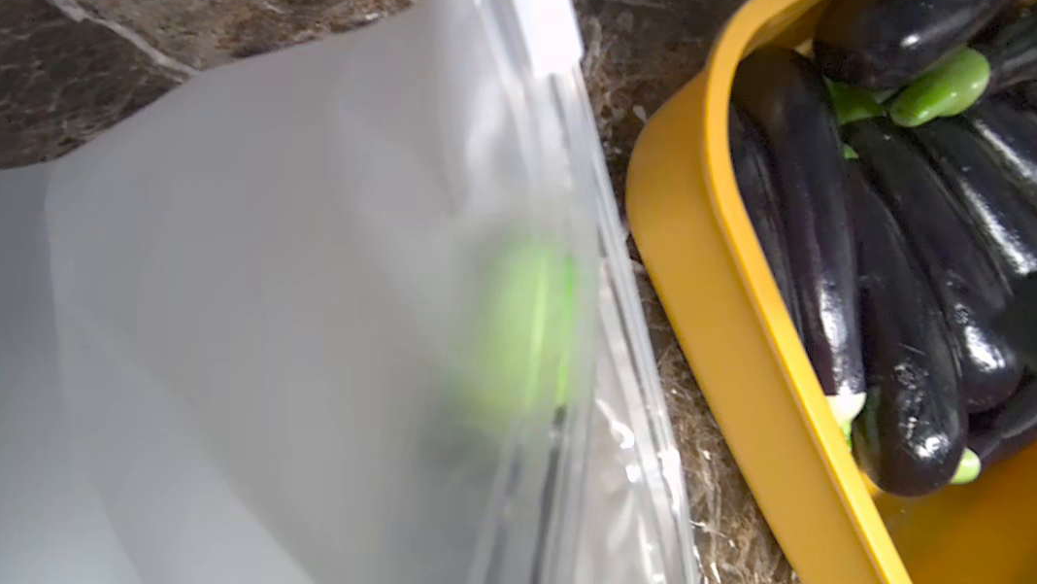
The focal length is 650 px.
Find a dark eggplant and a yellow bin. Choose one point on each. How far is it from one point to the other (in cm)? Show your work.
Dark eggplant: pixel (966, 278), depth ≈ 27.2 cm
Yellow bin: pixel (972, 573), depth ≈ 26.9 cm
Offset in the image plane ≈ 11.5 cm
Depth offset = 27.2 - 26.9 = 0.3 cm
Distance = sqrt(offset in the image plane^2 + depth offset^2) = sqrt(11.5^2 + 0.3^2) = 11.5 cm
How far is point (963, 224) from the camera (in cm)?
27.4
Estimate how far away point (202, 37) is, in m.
0.208
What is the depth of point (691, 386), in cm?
27.4
